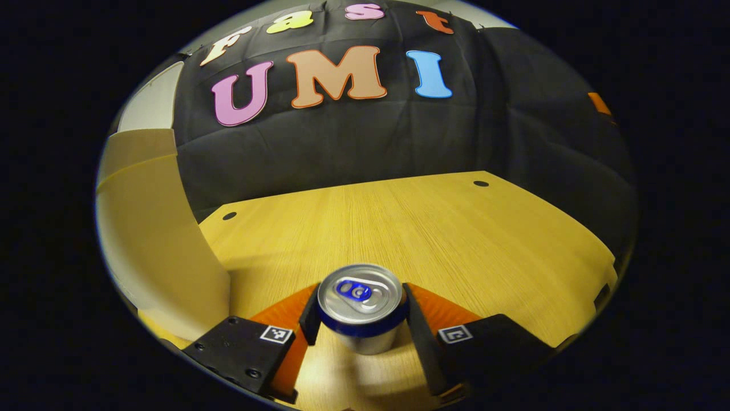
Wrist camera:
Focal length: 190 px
(1) Give me the direct distance from pixel (358, 162) to pixel (307, 275). In centimeters, please. Return JSON.
Solution: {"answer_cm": 53.7}
(2) How far away does pixel (463, 158) sit from the point where this was shot? In centimeters, please. Return JSON.
Solution: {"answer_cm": 69.3}
(3) which one is more distant pixel (242, 278) or pixel (439, 184)
Return JSON.
Solution: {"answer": "pixel (439, 184)"}
(4) How far is pixel (230, 206) from me, looking through this camera? In centimeters, please. Return JSON.
Solution: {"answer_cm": 61.2}
(5) Depth to pixel (316, 222), please. In centimeters, please. Return JSON.
Solution: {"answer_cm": 42.3}
(6) How far does pixel (463, 158) sit from pixel (242, 278)? In centimeters, please. Return JSON.
Solution: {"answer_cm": 88.6}
